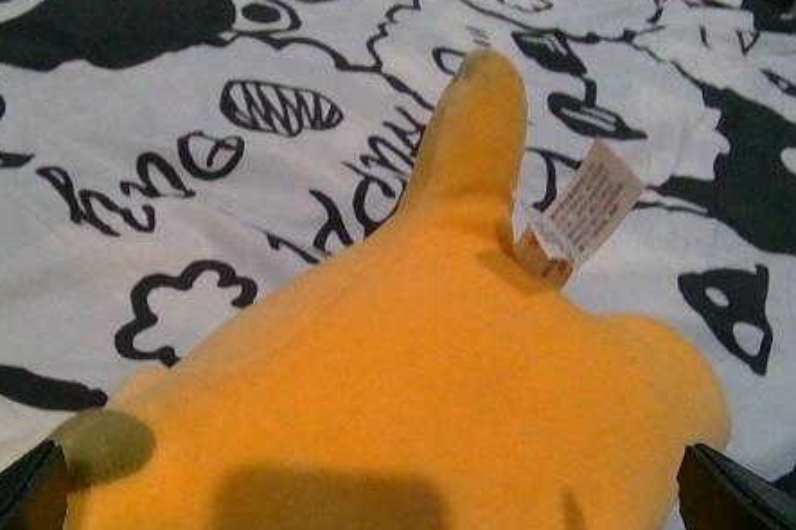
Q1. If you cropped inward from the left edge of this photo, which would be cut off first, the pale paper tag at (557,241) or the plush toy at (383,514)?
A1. the plush toy

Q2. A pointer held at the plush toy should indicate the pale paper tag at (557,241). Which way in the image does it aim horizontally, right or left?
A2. right

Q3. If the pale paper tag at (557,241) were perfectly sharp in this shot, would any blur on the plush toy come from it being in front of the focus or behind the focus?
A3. in front of the focus

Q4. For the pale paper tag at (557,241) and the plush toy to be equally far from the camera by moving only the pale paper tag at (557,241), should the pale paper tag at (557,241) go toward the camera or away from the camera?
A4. toward the camera

